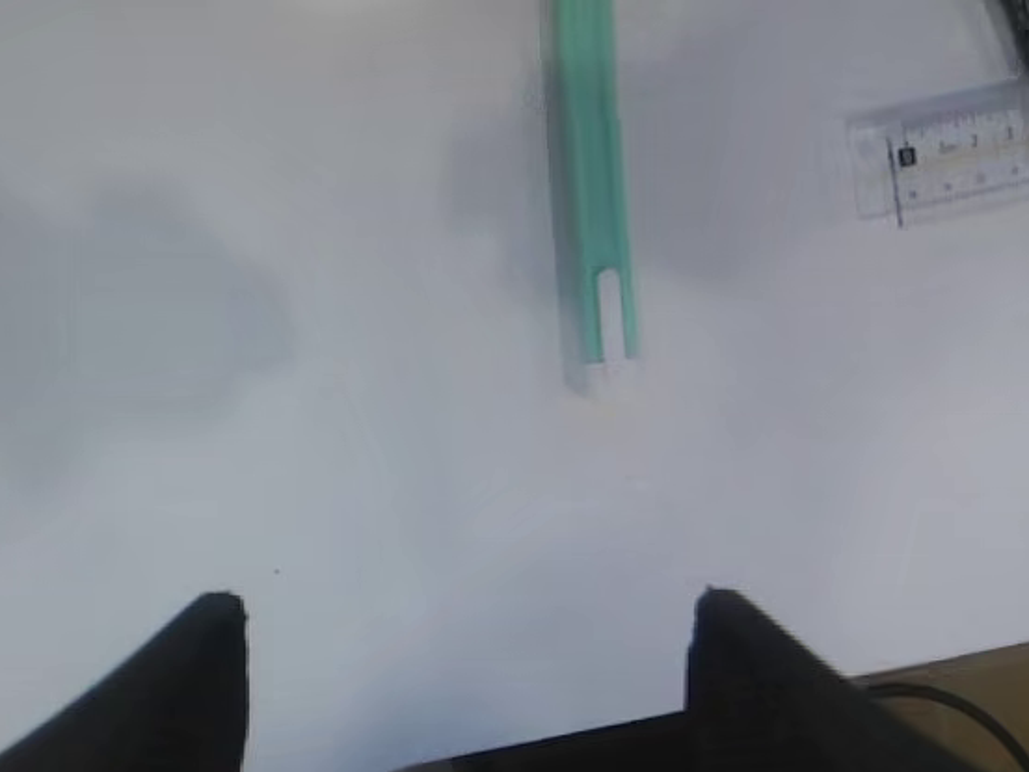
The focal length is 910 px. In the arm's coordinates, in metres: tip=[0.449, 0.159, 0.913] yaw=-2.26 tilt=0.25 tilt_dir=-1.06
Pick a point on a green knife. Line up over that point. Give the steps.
Green knife: pixel (588, 203)
Where the gripper would land: (417, 460)
Gap right in the image ≈ 0.046 m
Gap up in the image ≈ 0.072 m
Image right, in the arm's axes = (cos(yaw), sin(yaw)) = (cos(-2.26), sin(-2.26)) = (-0.636, -0.772)
Image up, in the arm's axes = (-sin(yaw), cos(yaw)) = (0.772, -0.636)
Move = gap right × image right + gap up × image up = 0.046 × (-0.636, -0.772) + 0.072 × (0.772, -0.636) = (0.026, -0.081) m
Target = tip + move = (0.449, 0.159) + (0.026, -0.081) = (0.475, 0.078) m
Distance to move = √(0.026² + (-0.081)²) = 0.085 m
Lined up already (within 0.02 m)? 0.085 ≥ 0.02, so no
